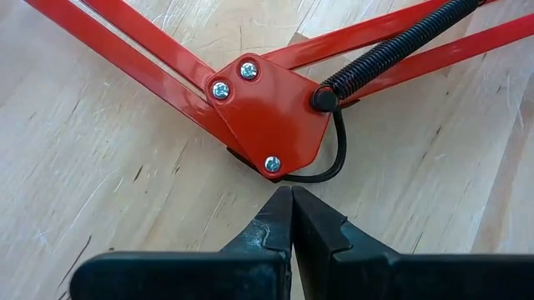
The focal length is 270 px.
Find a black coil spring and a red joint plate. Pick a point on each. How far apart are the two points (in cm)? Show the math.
Black coil spring: pixel (394, 49), depth ≈ 11.1 cm
Red joint plate: pixel (277, 127), depth ≈ 11.3 cm
Gap in the image plane ≈ 5.8 cm
Depth gap = 11.3 − 11.1 = 0.2 cm
Distance = √(gap in the image plane² + depth gap²) = √(5.8² + 0.2²) = 5.8 cm
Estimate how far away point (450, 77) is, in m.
0.160
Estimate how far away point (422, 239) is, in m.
0.140
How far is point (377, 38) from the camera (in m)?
0.120
